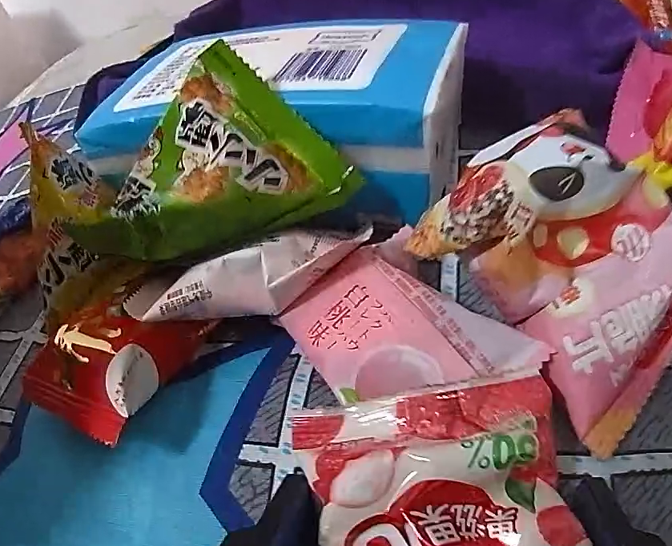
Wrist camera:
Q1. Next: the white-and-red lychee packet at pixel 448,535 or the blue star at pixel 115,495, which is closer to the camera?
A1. the white-and-red lychee packet

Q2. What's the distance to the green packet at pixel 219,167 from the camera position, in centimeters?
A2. about 14.2 centimeters

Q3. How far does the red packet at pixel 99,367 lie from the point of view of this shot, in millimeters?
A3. about 131 millimeters

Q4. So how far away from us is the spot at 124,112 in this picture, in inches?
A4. about 7.3 inches

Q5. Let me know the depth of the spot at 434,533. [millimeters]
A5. about 79 millimeters

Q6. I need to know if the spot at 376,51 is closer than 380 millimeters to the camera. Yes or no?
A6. yes

